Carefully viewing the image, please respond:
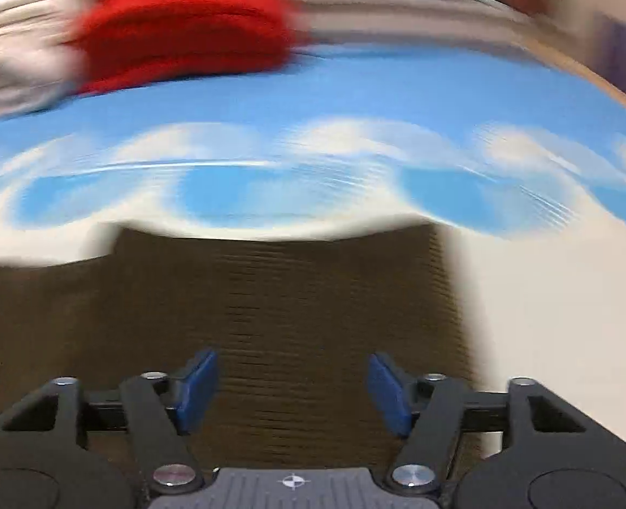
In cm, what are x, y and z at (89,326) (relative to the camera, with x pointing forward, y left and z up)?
(29.8, 18.8, -6.0)

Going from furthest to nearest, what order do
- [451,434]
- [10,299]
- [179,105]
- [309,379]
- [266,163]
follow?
[179,105] → [266,163] → [10,299] → [309,379] → [451,434]

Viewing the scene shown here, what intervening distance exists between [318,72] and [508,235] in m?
0.644

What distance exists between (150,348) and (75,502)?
0.251 meters

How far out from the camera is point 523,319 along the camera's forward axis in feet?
1.082

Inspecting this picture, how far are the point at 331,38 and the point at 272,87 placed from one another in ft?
1.649

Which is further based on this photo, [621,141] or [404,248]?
[621,141]

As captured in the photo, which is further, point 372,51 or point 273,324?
point 372,51

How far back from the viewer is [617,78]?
0.936m

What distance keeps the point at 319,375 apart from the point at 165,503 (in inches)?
8.92

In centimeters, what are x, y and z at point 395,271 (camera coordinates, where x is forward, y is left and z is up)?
(32.7, -6.8, -1.4)

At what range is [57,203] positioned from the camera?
507mm

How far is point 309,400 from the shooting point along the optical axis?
0.257 metres

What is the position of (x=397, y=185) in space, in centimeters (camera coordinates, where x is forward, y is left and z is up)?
(50.4, -10.8, 8.9)

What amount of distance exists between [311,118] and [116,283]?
46.9cm

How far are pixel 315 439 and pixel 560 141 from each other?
65.8 cm

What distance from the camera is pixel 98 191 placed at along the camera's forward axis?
52.4 centimetres

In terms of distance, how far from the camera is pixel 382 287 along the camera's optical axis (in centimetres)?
31.7

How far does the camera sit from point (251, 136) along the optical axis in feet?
2.045

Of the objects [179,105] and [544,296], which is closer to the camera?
[544,296]

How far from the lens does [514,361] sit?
0.297 m

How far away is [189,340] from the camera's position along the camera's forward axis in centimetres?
28.0

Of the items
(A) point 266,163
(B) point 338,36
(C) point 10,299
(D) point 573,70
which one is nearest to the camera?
(C) point 10,299
